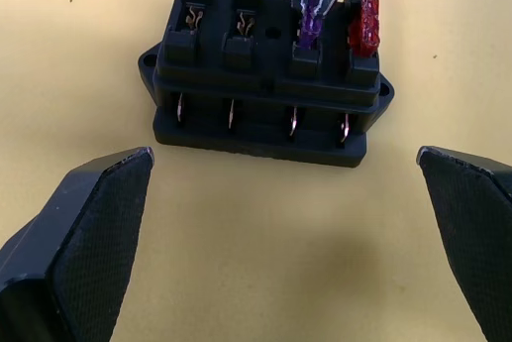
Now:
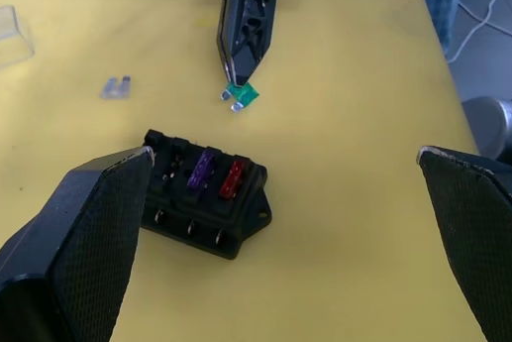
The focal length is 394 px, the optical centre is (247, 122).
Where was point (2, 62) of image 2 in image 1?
out of view
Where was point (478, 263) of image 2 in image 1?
on the gripper
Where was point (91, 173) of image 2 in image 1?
on the gripper
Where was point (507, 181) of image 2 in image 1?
on the gripper
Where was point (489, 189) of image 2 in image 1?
on the gripper
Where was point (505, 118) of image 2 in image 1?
out of view
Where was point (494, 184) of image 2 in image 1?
on the gripper
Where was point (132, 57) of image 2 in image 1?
out of view
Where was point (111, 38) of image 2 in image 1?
out of view
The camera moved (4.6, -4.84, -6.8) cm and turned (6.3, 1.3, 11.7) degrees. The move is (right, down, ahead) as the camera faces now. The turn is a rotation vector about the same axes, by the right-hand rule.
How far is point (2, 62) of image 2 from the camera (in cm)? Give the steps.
Match in image 1: out of view, so can't triangulate
Estimated depth ~ 28.5 cm
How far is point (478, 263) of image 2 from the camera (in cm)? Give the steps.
Match in image 1: it moves with the camera, so can't triangulate
Estimated depth ~ 7.6 cm
